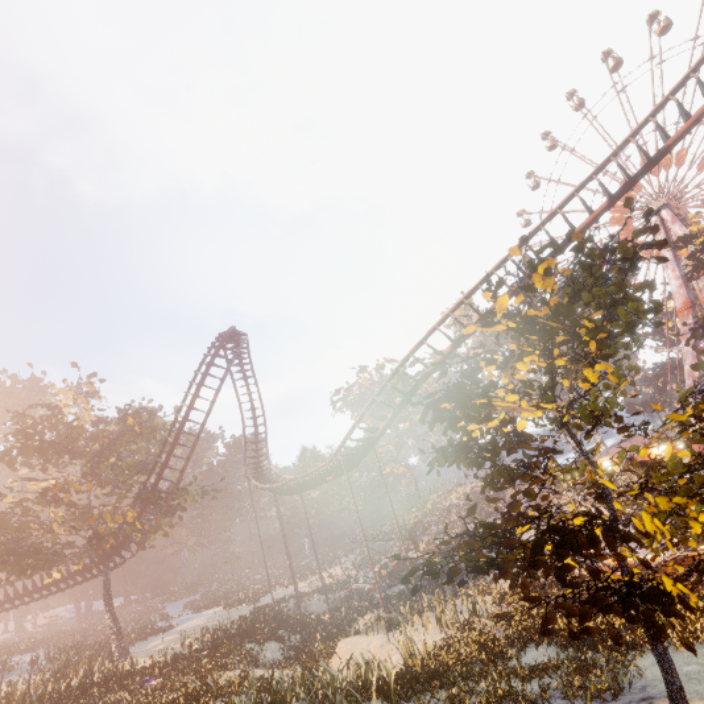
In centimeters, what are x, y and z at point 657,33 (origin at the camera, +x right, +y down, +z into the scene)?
(3442, -3565, 4657)

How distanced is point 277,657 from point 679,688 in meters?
22.9

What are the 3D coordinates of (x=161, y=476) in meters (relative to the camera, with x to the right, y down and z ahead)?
(-13.38, 8.92, 30.48)

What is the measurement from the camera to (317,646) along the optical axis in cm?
2346

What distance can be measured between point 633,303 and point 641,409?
86.3 metres

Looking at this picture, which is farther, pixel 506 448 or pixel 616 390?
pixel 616 390

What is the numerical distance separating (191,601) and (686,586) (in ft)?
230

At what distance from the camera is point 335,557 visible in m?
56.5

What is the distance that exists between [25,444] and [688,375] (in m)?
60.6

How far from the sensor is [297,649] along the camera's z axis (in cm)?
2437

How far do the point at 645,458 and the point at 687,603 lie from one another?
1393 centimetres

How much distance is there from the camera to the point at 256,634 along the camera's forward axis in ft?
81.4

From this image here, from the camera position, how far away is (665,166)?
4812cm

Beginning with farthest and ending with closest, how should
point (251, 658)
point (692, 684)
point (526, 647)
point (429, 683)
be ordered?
point (251, 658) > point (526, 647) > point (429, 683) > point (692, 684)

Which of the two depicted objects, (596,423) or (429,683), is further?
(429,683)

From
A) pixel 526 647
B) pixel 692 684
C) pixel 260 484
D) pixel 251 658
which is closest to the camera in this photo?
pixel 692 684

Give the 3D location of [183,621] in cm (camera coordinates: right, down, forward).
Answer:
(-1766, 2871, 4498)

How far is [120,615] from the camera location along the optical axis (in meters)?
63.4

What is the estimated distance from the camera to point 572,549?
405 cm

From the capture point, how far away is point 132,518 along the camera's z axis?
2993 cm

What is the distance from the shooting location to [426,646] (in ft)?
51.0

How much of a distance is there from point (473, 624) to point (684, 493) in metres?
13.6

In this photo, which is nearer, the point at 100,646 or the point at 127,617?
the point at 100,646
